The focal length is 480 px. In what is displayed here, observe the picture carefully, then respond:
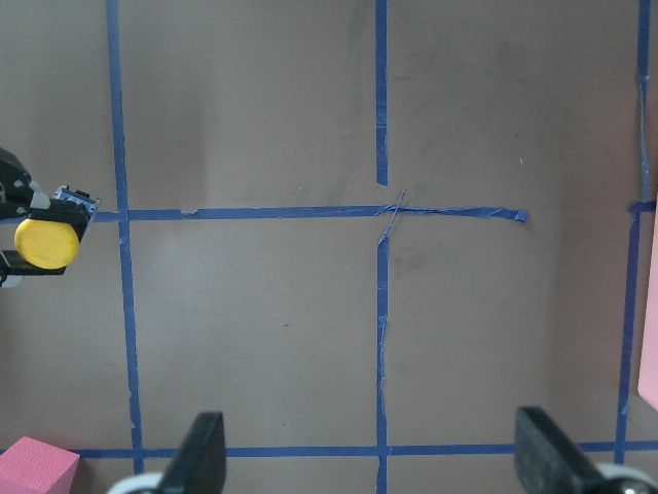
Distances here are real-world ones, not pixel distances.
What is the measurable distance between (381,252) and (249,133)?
0.539 feet

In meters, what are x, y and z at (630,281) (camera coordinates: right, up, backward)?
(0.284, -0.031, -0.450)

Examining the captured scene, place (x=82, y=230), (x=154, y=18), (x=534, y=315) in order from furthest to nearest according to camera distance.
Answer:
(x=534, y=315) > (x=154, y=18) > (x=82, y=230)

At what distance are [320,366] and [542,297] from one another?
22.2 centimetres

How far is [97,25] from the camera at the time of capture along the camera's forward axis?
0.424m

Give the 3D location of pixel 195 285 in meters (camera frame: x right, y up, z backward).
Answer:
(-0.128, -0.035, -0.454)

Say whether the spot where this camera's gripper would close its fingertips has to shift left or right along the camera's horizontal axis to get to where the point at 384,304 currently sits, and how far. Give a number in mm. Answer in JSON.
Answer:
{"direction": "right", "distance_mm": 39}

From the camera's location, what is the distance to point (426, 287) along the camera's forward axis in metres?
0.452

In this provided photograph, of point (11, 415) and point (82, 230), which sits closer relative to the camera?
point (82, 230)

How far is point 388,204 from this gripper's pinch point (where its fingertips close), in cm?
30.2

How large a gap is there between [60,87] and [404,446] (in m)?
0.469

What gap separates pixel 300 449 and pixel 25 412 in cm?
27.6

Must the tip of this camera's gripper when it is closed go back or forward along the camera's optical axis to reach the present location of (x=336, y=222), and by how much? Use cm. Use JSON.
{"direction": "forward", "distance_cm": 28.5}

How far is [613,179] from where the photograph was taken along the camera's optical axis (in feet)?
1.438

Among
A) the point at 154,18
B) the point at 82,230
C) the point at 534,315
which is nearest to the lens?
the point at 82,230

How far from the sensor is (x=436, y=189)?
0.441 meters

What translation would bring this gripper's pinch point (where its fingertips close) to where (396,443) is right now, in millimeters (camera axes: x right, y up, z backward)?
(53, -135, -312)

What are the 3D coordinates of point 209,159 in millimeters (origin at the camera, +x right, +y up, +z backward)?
(-111, 82, -439)

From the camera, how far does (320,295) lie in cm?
45.4

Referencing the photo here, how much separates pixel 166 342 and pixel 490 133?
0.363 m

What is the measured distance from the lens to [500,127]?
1.422 feet

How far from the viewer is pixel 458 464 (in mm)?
475

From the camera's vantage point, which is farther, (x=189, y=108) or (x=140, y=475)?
(x=140, y=475)

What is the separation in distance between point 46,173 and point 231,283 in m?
0.199

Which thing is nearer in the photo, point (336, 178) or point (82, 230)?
point (82, 230)

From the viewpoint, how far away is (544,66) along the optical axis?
426 millimetres

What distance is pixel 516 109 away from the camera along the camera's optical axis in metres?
0.431
